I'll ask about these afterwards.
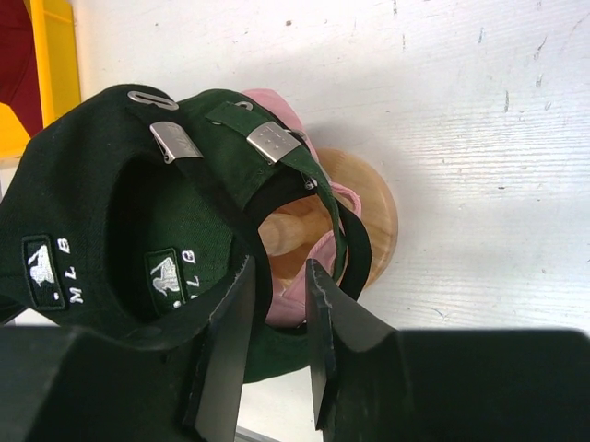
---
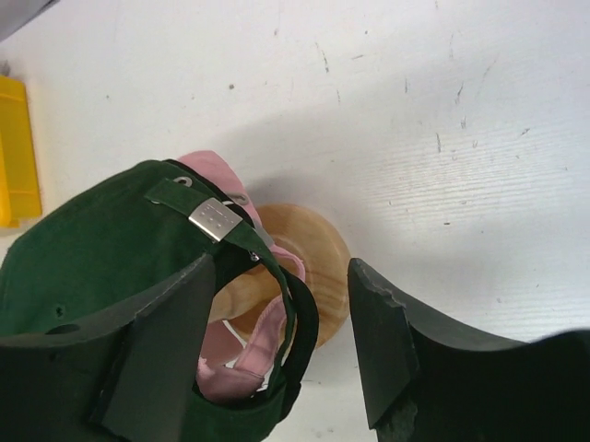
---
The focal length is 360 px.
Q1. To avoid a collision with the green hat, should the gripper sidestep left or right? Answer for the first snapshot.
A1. Right.

